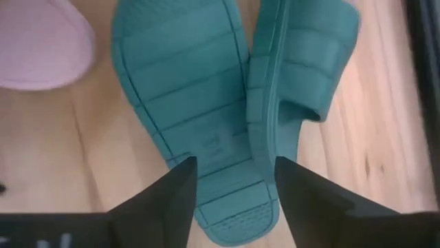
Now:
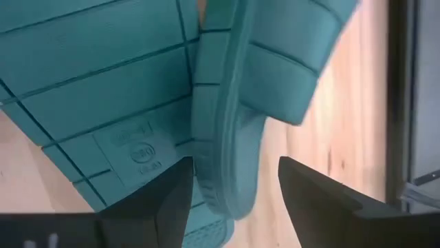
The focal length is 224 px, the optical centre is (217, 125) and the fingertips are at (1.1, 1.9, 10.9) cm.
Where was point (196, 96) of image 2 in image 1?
[249, 96]
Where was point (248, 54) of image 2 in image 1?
[282, 67]
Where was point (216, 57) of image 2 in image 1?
[262, 70]
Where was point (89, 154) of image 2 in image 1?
[180, 139]
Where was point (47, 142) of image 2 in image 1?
[154, 131]
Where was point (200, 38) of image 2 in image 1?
[250, 60]
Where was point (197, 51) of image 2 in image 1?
[248, 68]
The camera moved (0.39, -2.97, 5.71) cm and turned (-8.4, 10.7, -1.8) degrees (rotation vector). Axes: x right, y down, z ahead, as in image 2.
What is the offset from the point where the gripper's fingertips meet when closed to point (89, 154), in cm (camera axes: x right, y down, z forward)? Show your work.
Match in image 1: (180, 139)
Lens distortion: small
Without the rotation = (180, 139) rotated by (8.4, -10.7, 1.8) degrees = (135, 104)
Disparity in y = 104 − 154 = -50 px
Pixels from centre = 104 − 125 = -21 px
Depth = (focal length × move down − pixels from centre × move ahead) / disparity = (224 × (-2.97) − (-21) × 5.71) / (-50) = (-665.28 − (-119.91)) / (-50) = -545.37 / (-50) = 10.9 cm
Right of the camera = (x − centre x) × depth / focal length = (89 − 217) × 10.9 / 224 = -6.2 cm
Down from the camera = (y − centre y) × depth / focal length = (154 − 125) × 10.9 / 224 = 1.4 cm
From the fingertips = (right, down, depth) − fingertips = (-6.2, 1.4, 10.9) − (1.1, 1.9, 10.9) = (-7.3, -0.5, 0.0) cm
Would closing now pinch that exact spot? no
